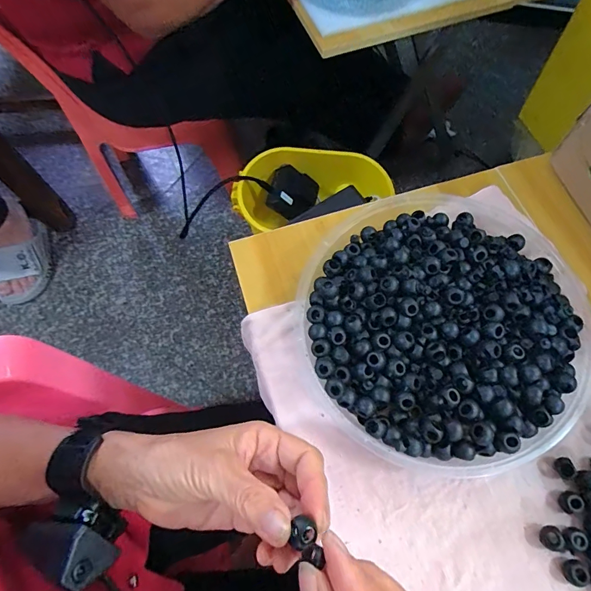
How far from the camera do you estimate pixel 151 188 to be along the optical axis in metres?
1.110

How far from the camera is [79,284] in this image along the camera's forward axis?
98.3 centimetres

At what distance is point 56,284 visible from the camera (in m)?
0.984

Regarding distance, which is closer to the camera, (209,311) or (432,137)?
(209,311)

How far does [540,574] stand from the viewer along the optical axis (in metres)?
0.251

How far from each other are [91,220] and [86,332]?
0.313 m

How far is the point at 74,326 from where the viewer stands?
0.937m

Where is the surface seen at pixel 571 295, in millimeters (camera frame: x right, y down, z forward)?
(239, 0, 312)

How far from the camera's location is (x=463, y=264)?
0.316m

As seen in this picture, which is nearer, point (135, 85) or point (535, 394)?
point (535, 394)

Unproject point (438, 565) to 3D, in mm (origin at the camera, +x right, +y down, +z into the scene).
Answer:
(101, 190, 259)

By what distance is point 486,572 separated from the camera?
0.830ft

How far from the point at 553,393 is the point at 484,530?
11.3 centimetres

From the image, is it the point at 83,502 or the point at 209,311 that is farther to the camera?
the point at 209,311

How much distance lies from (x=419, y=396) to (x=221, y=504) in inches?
6.39

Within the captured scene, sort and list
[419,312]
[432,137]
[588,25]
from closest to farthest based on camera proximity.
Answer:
[419,312], [588,25], [432,137]

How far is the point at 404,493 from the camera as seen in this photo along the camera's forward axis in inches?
11.02

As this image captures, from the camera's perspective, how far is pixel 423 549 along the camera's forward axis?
264mm

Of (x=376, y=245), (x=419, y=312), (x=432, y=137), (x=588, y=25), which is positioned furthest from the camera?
(x=432, y=137)

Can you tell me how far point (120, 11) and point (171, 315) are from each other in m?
0.589

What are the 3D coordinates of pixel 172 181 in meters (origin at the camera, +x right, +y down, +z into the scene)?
(-0.341, -0.321, 1.146)

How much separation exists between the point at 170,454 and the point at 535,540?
0.261m

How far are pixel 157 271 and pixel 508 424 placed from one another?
0.886 m
